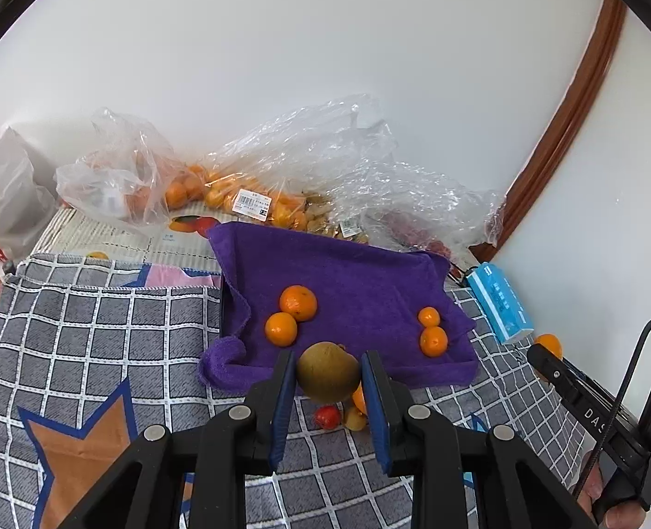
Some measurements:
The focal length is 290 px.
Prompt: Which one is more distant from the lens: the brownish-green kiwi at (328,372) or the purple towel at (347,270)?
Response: The purple towel is farther.

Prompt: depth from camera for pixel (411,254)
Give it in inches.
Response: 19.1 inches, roughly.

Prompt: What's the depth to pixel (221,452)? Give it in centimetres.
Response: It's about 5.6 centimetres away.

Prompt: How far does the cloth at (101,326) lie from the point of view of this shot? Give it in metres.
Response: It's 0.215 metres away.

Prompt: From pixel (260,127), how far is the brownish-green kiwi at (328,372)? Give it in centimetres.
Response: 37.9 centimetres

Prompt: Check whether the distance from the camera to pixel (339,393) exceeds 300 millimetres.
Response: No.

